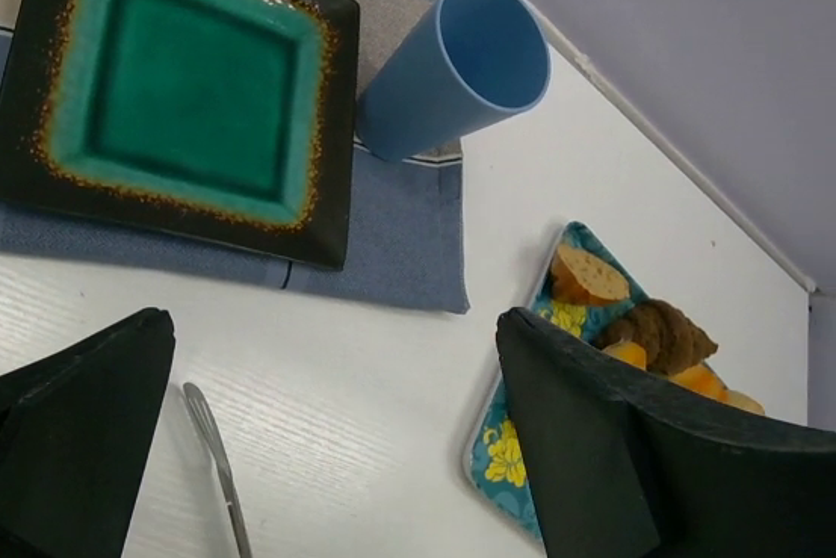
- If x were measured leftward from the right edge, which of the green square plate located at x=180, y=83 and the image centre would have the higher x, the object or the centre?
- The object.
- Is the green square plate located at x=180, y=83's pixel x-coordinate less than half the image width?
- Yes.
